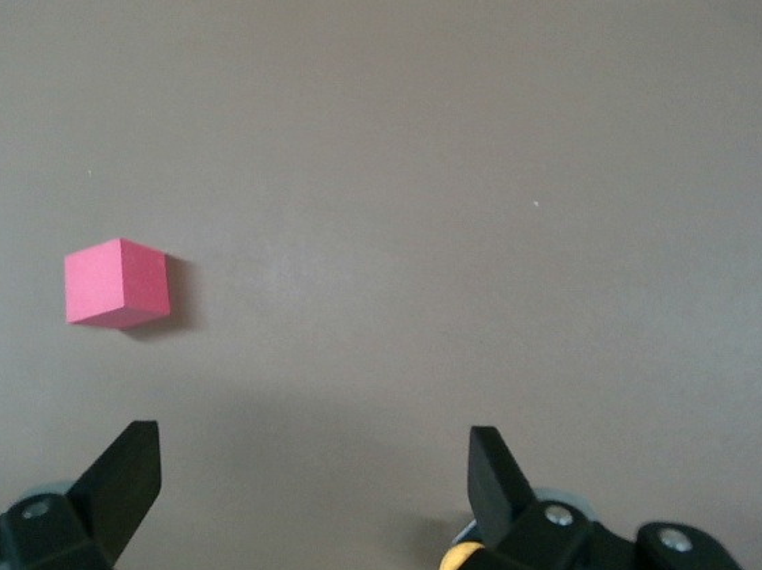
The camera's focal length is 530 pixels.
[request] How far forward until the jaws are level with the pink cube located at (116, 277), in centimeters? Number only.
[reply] 25.7
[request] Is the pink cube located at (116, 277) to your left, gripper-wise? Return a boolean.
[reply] true
